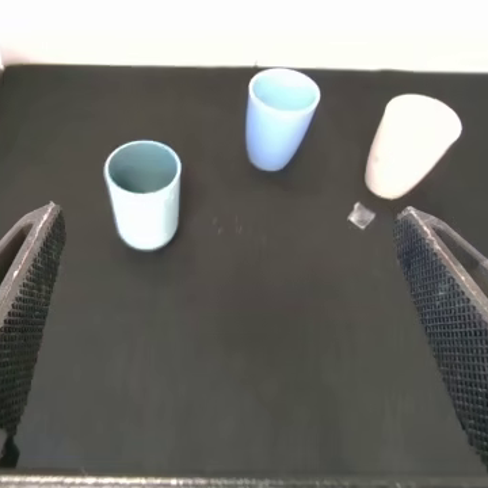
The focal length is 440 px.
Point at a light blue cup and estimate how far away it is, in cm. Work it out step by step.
Location: (282, 90)
Edges: (278, 169), (285, 69)
Apparent span = √((285 − 278)² + (169 − 69)²) = 100 px
Actual span ≈ 11.5 cm
Distance from the camera = focal length × actual span / apparent span = 440 × 11.5 / 100 = 50.6 cm
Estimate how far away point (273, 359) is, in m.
0.411
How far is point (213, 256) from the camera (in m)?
0.477
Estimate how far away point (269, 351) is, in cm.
41.5
